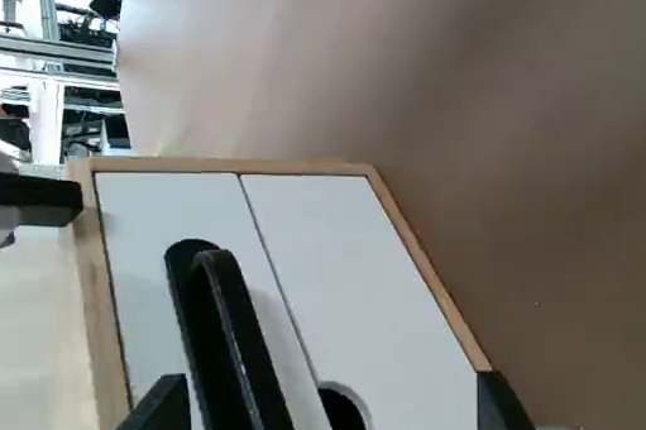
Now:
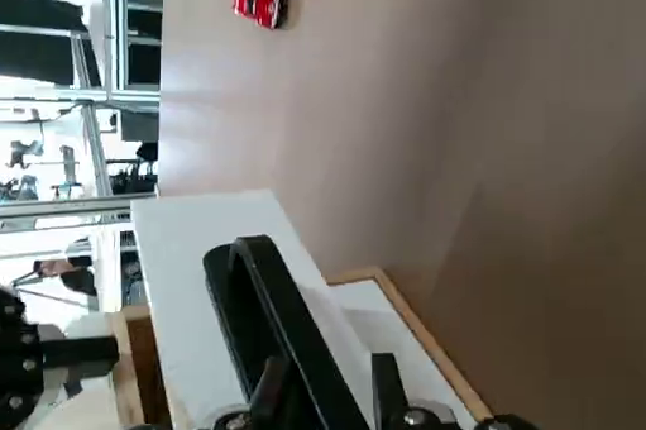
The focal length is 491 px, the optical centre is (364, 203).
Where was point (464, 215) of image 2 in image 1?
[490, 124]
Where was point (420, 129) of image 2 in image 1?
[458, 19]
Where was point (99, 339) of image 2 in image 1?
[61, 182]
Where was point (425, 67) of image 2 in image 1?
out of view
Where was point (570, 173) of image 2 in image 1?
[636, 96]
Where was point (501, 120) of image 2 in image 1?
[564, 23]
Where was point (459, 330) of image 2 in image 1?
[453, 245]
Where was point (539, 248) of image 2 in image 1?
[572, 173]
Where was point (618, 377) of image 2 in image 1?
[628, 317]
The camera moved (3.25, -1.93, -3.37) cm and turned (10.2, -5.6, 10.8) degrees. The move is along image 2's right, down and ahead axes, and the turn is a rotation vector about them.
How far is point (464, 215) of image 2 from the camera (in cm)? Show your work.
Same point in image 1: (490, 124)
Lens distortion: small
Corrected for the turn = (490, 124) rotated by (-10.2, 5.6, -10.8) degrees = (531, 184)
Disparity in x = 531 - 464 = 67 px
Pixels from centre = 531 - 364 = 167 px
Depth = (focal length · move right - pixels from centre · move ahead) / disparity = (491 · 3.25 - 167 · (-3.37)) / 67 = (1595.75 - (-562.79)) / 67 = 2158.54 / 67 = 32.2 cm
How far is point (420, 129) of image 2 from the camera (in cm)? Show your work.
Same point in image 1: (458, 19)
Lens distortion: small
Corrected for the turn = (458, 19) rotated by (-10.2, 5.6, -10.8) degrees = (475, 92)
Disparity in x = 475 - 420 = 55 px
Pixels from centre = 475 - 364 = 111 px
Depth = (focal length · move right - pixels from centre · move ahead) / disparity = (491 · 3.25 - 111 · (-3.37)) / 55 = (1595.75 - (-374.07)) / 55 = 1969.82 / 55 = 35.8 cm
